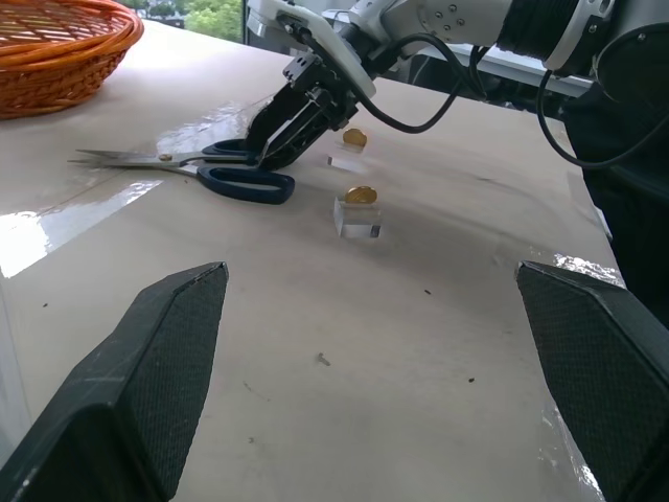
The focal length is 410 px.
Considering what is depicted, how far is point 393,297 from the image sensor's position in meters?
0.242

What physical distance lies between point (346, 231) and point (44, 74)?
0.930 feet

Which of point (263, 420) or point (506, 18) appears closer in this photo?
point (263, 420)

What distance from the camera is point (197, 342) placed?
0.267 ft

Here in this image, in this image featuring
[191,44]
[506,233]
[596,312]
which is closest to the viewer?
[596,312]

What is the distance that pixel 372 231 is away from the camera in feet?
0.949

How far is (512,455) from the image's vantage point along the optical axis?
0.552ft

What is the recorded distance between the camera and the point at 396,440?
0.166 meters

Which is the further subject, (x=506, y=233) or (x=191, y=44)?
(x=191, y=44)

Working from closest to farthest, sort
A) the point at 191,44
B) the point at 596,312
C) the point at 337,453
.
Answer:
the point at 596,312
the point at 337,453
the point at 191,44

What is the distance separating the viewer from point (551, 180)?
427mm

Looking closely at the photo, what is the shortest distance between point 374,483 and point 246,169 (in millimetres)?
252

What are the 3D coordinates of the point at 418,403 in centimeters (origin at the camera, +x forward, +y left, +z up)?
(18.4, -3.6, -6.9)

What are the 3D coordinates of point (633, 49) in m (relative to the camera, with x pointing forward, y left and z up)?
(0.243, -0.173, 0.116)

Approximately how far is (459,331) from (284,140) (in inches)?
7.72

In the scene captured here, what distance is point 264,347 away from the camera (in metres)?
0.197

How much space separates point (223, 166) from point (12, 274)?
0.166 m

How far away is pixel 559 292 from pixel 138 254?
222 millimetres

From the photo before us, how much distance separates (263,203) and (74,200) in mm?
125

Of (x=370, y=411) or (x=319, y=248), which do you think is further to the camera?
(x=319, y=248)

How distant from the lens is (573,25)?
25.6 cm

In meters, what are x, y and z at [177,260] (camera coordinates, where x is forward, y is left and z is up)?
(0.238, 0.092, -0.007)

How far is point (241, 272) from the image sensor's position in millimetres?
239
